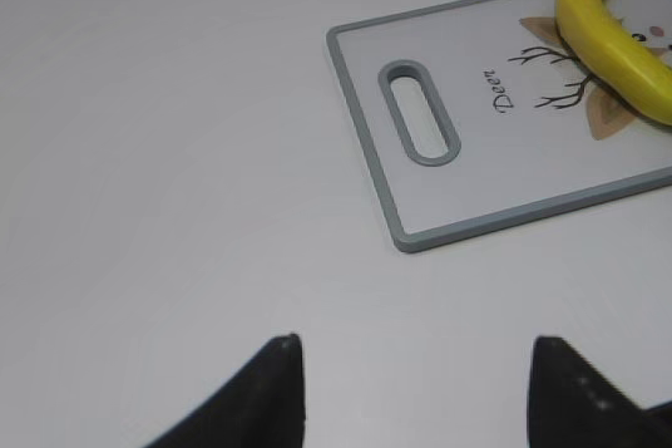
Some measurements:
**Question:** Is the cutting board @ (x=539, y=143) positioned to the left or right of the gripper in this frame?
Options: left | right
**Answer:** right

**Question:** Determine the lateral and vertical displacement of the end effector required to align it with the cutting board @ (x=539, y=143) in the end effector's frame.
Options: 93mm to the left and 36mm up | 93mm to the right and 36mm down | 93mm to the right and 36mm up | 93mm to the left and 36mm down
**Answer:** 93mm to the right and 36mm down

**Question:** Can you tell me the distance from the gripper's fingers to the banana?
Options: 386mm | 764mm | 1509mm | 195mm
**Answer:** 386mm

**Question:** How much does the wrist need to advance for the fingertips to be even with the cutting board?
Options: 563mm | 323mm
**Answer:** 323mm

